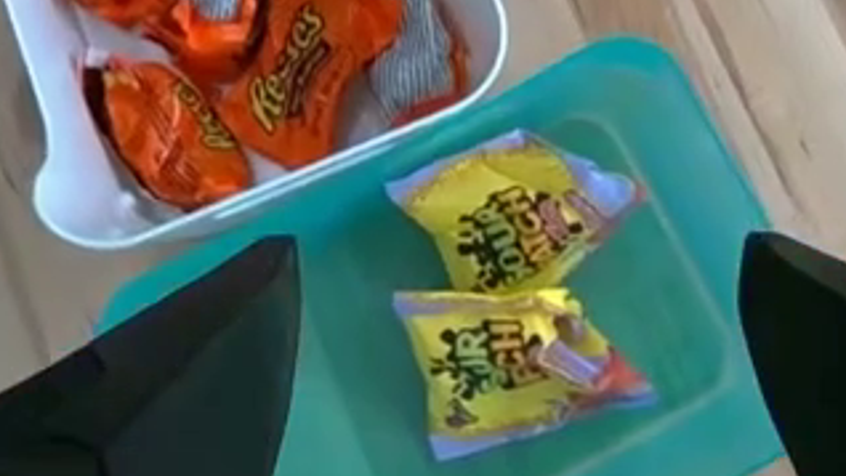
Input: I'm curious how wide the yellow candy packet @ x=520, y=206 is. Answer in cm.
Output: 6.0
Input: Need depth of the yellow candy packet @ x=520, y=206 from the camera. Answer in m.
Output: 0.276
